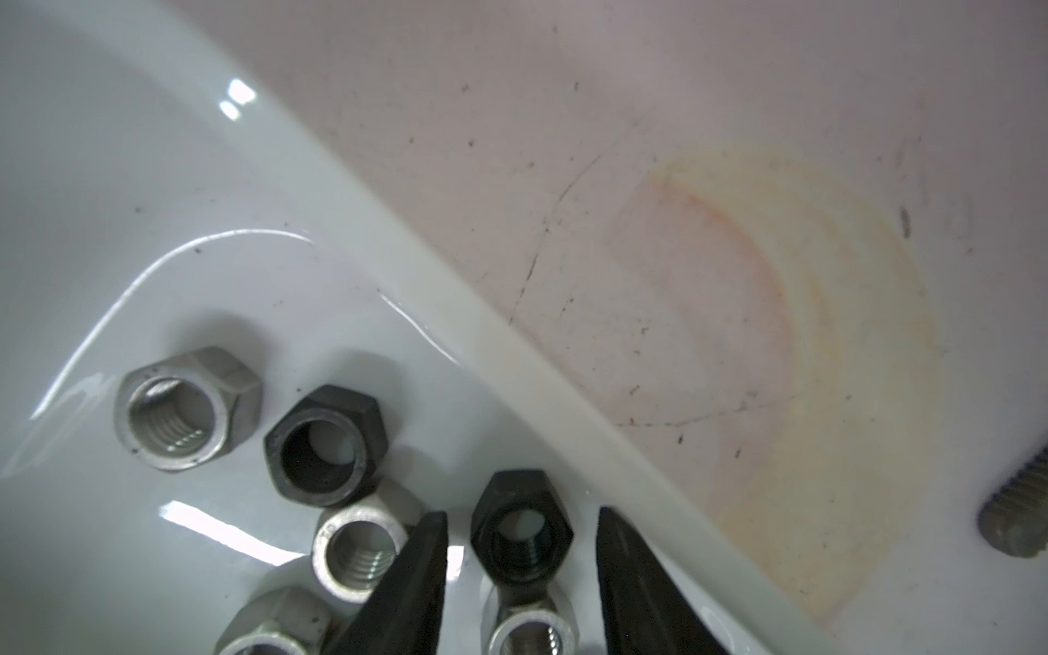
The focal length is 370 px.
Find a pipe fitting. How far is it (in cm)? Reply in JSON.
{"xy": [362, 533], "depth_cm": 9.8}
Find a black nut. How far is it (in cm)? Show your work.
Location: (318, 481)
Edge pixels: (311, 393), (341, 503)
Size in the image = √((341 − 311)² + (503 − 393)²) = 114 px
Actual size ≈ 2.6 cm
Distance = focal length × actual size / size in the image = 370 × 2.6 / 114 = 8.4 cm
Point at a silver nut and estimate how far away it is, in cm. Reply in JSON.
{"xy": [187, 408], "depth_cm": 8.9}
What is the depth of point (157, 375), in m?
0.081
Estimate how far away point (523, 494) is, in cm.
9.7
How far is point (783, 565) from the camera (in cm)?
11.5
